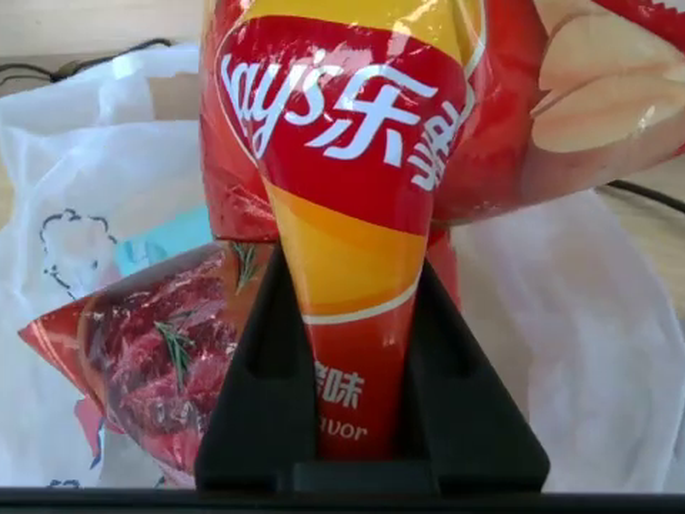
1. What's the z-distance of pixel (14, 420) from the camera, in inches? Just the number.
7.2
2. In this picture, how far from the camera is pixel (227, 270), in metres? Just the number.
0.119
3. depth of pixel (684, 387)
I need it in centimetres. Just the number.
17.9
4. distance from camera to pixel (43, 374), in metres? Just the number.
0.197
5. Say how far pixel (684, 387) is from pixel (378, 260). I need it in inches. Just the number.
6.5
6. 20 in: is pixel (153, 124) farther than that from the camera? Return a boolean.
False
